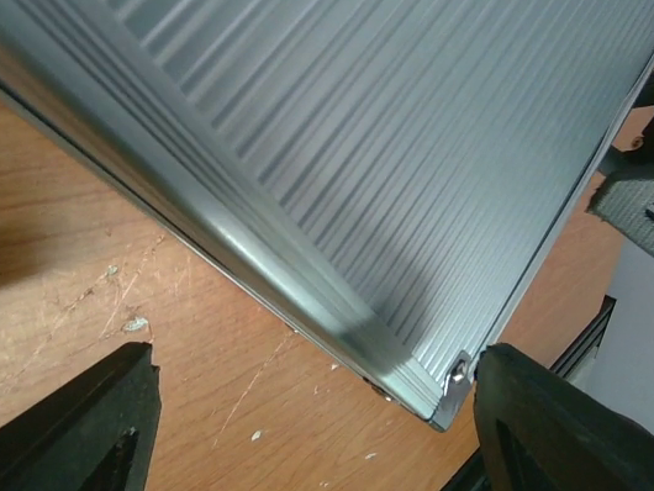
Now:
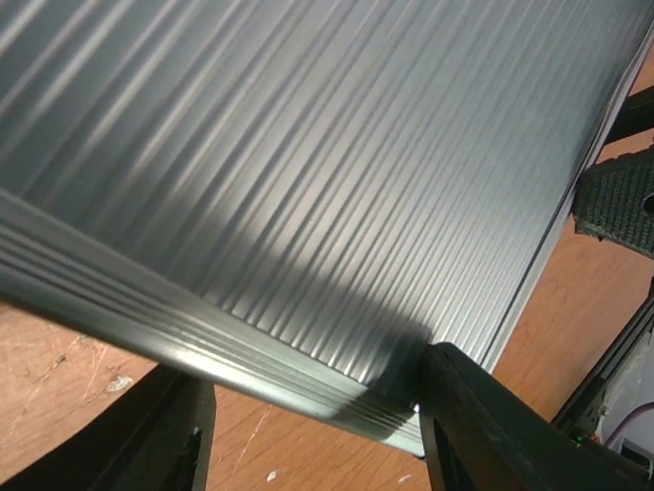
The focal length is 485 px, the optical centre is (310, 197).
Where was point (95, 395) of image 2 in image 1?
[113, 332]
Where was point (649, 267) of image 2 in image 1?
[605, 284]
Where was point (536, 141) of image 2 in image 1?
[548, 130]
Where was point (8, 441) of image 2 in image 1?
[31, 364]
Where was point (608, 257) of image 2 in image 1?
[573, 268]
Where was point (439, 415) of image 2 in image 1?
on the gripper
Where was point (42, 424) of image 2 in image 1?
[63, 353]
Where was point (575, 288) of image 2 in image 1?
[539, 294]
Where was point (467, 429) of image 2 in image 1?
on the gripper
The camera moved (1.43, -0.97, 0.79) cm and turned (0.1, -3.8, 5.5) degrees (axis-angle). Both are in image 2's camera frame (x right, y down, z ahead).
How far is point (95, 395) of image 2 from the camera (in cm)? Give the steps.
Same point in image 1: (113, 332)
Lens distortion: small
With the camera's turn undone = (113, 332) rotated by (-0.1, 3.8, -5.5) degrees = (163, 346)
Parallax in x = 163 - 95 = 68 px
Pixels from centre = 163 - 310 = -147 px
Depth = (focal length * move right - pixels from centre * move ahead) / parallax = (485 * 1.43 - (-147) * 0.79) / 68 = (693.55 - (-116.13)) / 68 = 809.68 / 68 = 11.9 cm
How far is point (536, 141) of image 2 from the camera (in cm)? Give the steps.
Same point in image 1: (548, 130)
Lens distortion: small
With the camera's turn undone = (548, 130) rotated by (-0.1, 3.8, -5.5) degrees = (581, 104)
Parallax in x = 581 - 536 = 45 px
Pixels from centre = 581 - 310 = 271 px
Depth = (focal length * move right - pixels from centre * move ahead) / parallax = (485 * 1.43 - 271 * 0.79) / 45 = (693.55 - 214.09) / 45 = 479.46 / 45 = 10.7 cm
